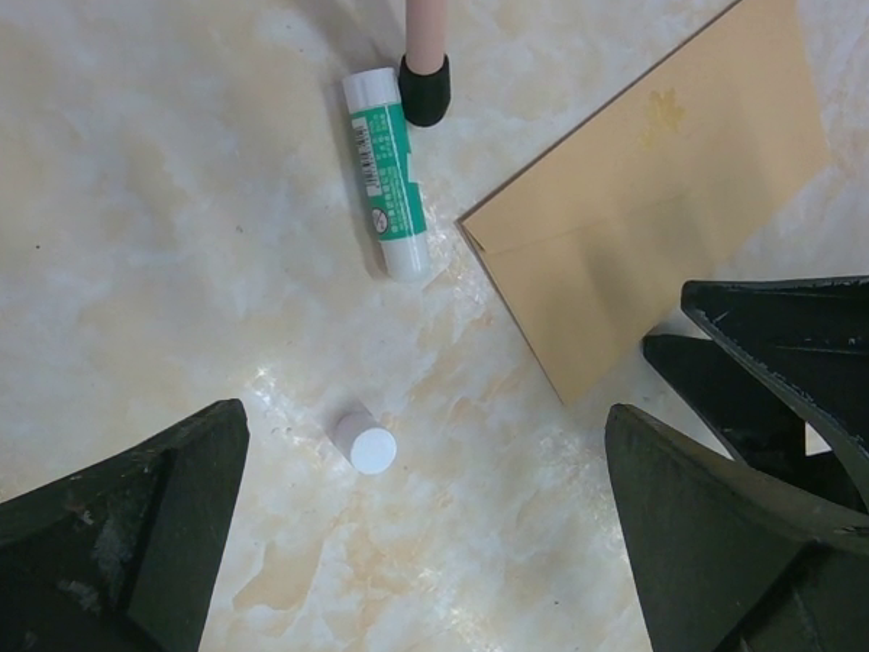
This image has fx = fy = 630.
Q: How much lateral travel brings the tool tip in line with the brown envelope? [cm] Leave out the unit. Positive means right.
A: +11
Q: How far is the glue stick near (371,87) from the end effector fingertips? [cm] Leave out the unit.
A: 13
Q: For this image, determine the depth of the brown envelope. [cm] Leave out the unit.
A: 30
